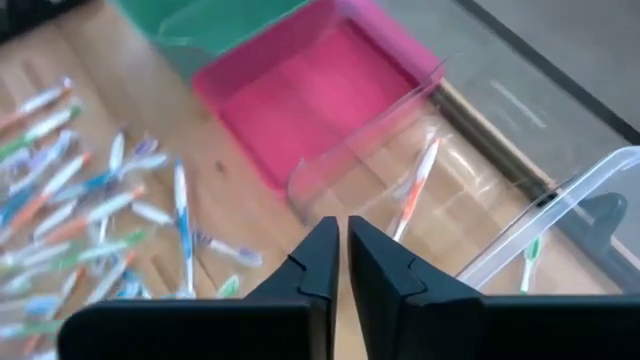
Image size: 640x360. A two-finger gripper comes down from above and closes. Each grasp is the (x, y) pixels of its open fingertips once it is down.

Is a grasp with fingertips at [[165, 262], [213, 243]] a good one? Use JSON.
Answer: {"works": false, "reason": "slips"}

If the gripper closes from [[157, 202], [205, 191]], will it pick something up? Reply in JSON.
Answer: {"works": true}

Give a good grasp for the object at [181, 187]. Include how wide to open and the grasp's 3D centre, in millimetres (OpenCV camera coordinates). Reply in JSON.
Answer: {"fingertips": [[162, 206], [202, 199]], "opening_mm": 50, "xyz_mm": [-164, 30, 395]}

